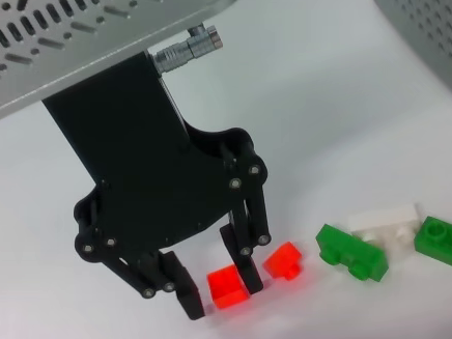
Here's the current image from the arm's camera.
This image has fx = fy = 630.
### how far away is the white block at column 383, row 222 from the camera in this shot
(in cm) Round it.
Approximately 30 cm.

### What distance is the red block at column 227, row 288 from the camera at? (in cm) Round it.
Approximately 31 cm.

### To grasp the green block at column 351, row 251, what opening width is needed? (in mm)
Approximately 15 mm.

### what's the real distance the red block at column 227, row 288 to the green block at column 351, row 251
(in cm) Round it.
Approximately 6 cm.

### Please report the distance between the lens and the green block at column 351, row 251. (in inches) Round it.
Approximately 12 in.

